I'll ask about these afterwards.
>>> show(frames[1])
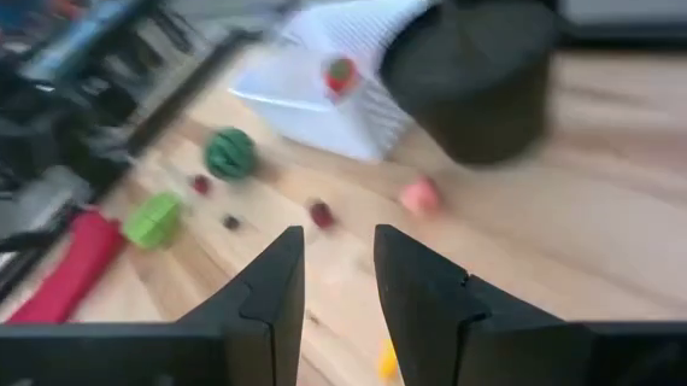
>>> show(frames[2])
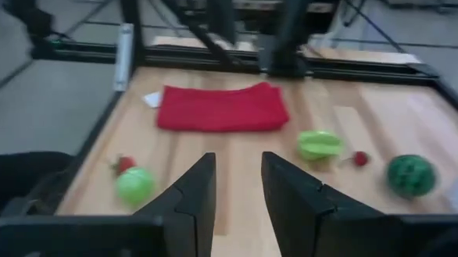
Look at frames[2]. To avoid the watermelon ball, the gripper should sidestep left.
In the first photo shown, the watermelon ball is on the left.
